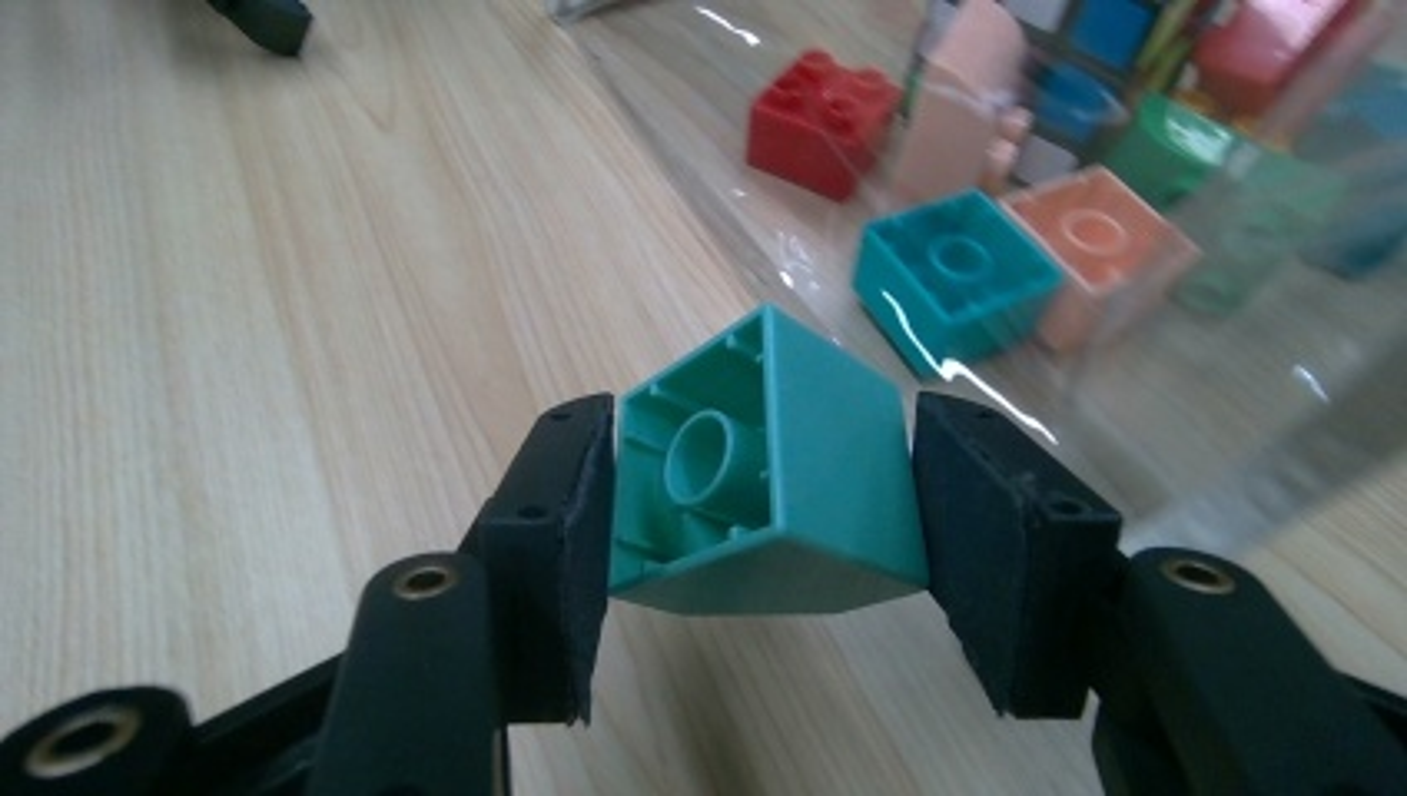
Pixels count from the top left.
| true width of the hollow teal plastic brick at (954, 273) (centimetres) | 3.6 |
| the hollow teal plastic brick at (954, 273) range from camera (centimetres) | 15.5 |
